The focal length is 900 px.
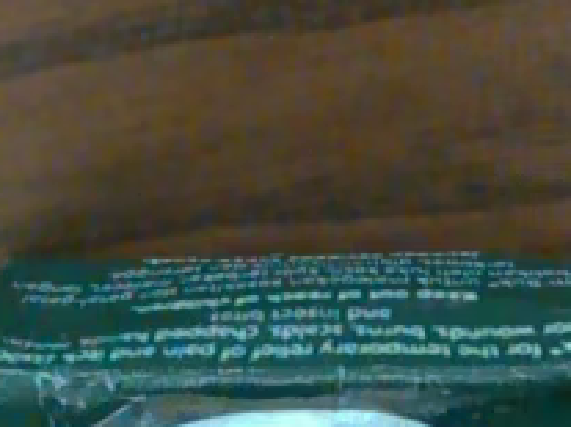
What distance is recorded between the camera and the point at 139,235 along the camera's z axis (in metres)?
0.09

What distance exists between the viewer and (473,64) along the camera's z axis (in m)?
0.08

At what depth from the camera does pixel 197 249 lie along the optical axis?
87 mm

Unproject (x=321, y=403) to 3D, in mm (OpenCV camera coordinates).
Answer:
(3, 14, 63)

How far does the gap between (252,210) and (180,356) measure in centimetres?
2.2

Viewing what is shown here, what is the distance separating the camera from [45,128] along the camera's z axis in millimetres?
85

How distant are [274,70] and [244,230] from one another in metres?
0.01

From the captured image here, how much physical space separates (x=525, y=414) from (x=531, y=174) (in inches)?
1.07

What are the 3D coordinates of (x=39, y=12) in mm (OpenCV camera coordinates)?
(-22, -18, 82)

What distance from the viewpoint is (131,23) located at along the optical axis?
0.08 meters

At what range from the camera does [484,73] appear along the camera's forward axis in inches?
3.15

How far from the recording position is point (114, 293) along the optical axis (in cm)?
7.8

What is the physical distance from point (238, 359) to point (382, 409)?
0.01 meters

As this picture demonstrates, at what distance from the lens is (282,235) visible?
8.6 centimetres

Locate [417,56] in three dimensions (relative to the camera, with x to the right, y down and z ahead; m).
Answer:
(0.012, -0.014, 0.080)

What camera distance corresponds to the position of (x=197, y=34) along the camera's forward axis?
8.1 centimetres
